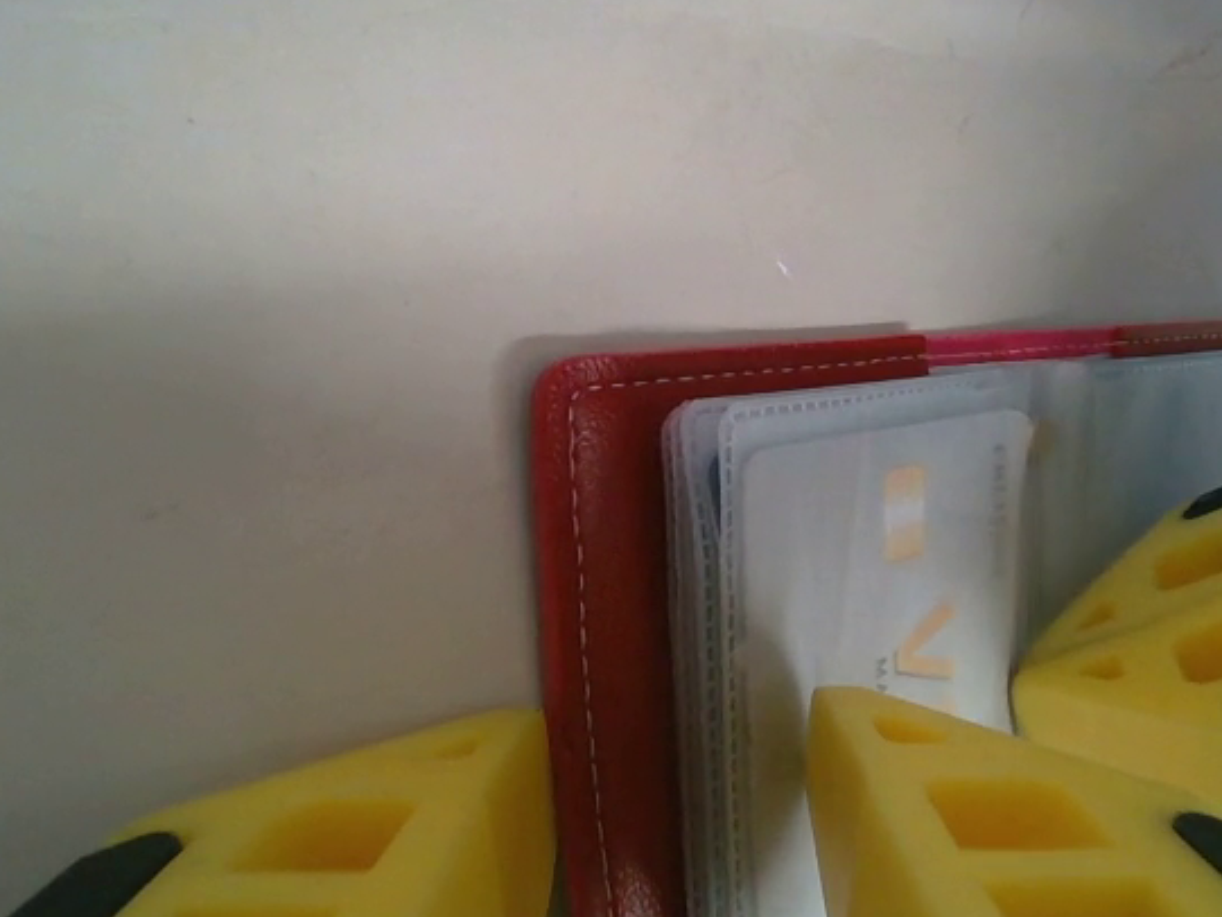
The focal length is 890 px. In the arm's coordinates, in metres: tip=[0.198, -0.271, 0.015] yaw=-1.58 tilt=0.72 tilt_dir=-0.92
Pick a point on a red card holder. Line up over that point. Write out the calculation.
Red card holder: pixel (613, 606)
Going straight down, the gripper lands at: (673, 731)
Gap right in the image ~ -0.007 m
Gap up in the image ~ 0.015 m
Image right, in the arm's axes = (cos(yaw), sin(yaw)) = (cos(-1.58), sin(-1.58)) = (-0.009, -1.000)
Image up, in the arm's axes = (-sin(yaw), cos(yaw)) = (1.000, -0.009)
Move = gap right * image right + gap up * image up = -0.007 * (-0.009, -1.000) + 0.015 * (1.000, -0.009) = (0.015, 0.007) m
Goal = tip + move = (0.198, -0.271) + (0.015, 0.007) = (0.213, -0.264) m
Length of the move = sqrt(0.015**2 + 0.007**2) = 0.017 m
Lined up to begin with (within 0.02 m)? 0.017 < 0.02, so yes
